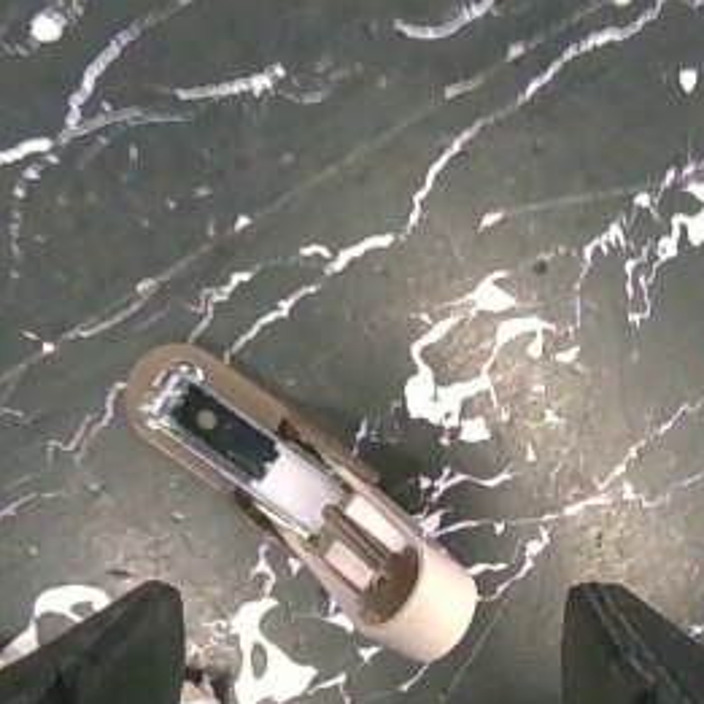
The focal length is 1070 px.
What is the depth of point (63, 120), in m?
0.27
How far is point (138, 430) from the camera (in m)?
0.27
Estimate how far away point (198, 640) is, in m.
0.28
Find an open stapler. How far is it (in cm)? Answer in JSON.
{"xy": [303, 497], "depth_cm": 25.4}
